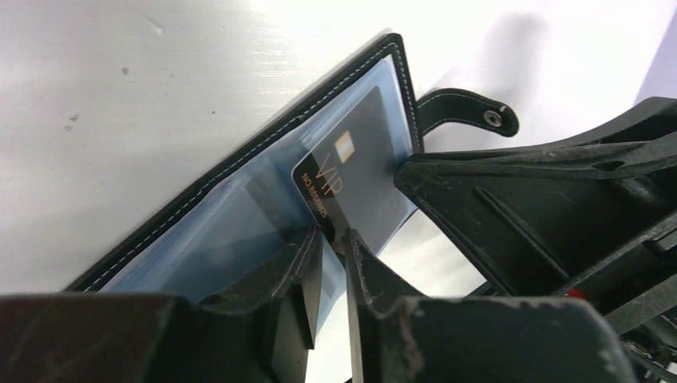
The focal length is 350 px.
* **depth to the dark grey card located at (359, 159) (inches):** 6
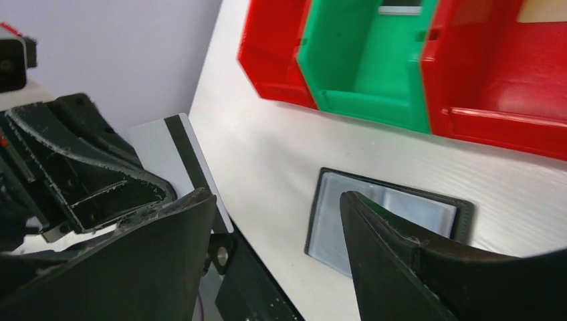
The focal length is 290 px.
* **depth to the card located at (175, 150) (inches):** 7
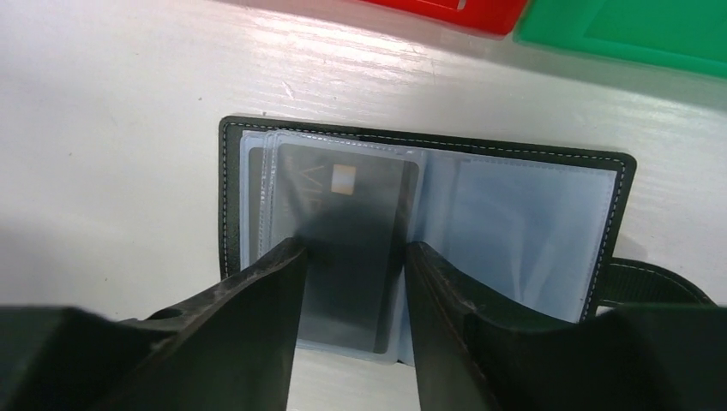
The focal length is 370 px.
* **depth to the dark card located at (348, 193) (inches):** 6
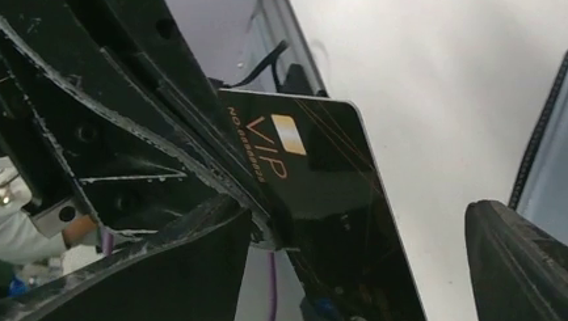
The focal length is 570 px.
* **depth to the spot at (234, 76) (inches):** 31
